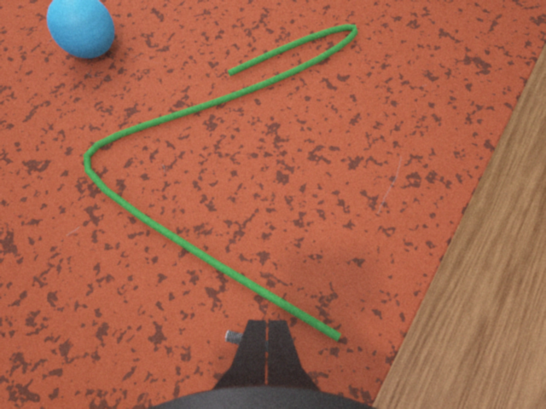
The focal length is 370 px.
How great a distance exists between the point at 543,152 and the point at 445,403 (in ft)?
2.603

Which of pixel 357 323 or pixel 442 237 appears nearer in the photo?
pixel 357 323

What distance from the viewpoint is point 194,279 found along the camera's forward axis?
0.275 metres

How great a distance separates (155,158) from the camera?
0.320 meters

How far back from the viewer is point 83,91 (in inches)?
14.06

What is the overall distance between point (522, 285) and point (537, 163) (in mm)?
391

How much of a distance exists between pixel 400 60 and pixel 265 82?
5.01 inches

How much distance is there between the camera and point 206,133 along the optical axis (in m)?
0.328

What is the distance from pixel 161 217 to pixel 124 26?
0.227 metres

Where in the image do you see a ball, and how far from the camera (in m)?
(81, 26), 0.330 m

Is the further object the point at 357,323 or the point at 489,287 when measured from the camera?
the point at 489,287

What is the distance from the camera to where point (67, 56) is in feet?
1.240

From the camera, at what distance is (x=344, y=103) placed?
1.086 ft

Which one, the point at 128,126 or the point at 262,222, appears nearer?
the point at 262,222

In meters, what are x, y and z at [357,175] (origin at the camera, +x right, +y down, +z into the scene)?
(0.067, -0.023, 0.301)

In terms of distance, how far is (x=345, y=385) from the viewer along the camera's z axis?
239 millimetres

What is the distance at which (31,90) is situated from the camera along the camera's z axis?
362 mm

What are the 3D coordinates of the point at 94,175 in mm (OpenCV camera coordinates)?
(-148, -24, 310)
